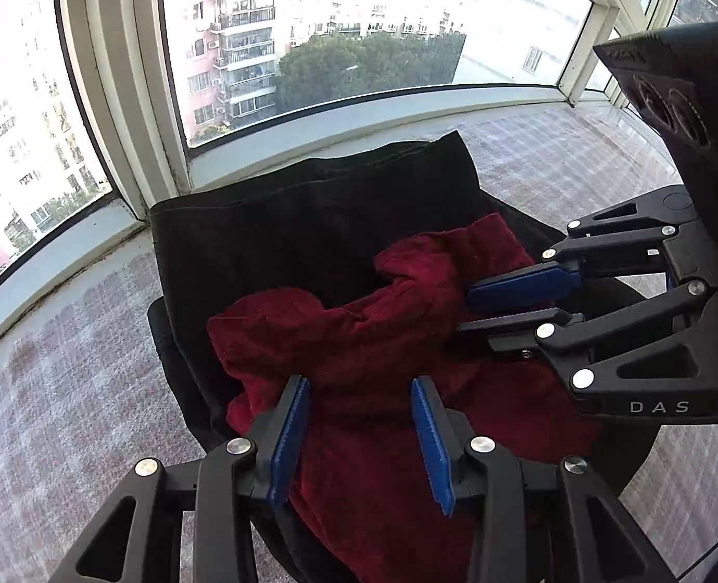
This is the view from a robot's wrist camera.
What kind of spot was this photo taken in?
It was taken indoors beside large windows that look out on apartment buildings and trees.
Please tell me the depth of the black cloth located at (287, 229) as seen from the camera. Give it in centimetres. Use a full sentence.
The depth of the black cloth located at (287, 229) is 14.7 cm.
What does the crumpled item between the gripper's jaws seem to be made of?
It seems to be made of soft fabric.
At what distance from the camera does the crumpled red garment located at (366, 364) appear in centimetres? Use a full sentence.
The crumpled red garment located at (366, 364) lies at roughly 11.1 cm from the camera.
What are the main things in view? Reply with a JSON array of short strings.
["red cloth", "black cloth", "two black grippers with blue pads", "plaid covering", "windows", "apartment buildings", "trees"]
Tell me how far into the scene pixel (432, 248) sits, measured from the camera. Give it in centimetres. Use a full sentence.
Pixel (432, 248) lies at roughly 15.6 cm from the camera.
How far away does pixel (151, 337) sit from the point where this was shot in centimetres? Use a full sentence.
Measured from the camera, pixel (151, 337) is 17.3 cm away.
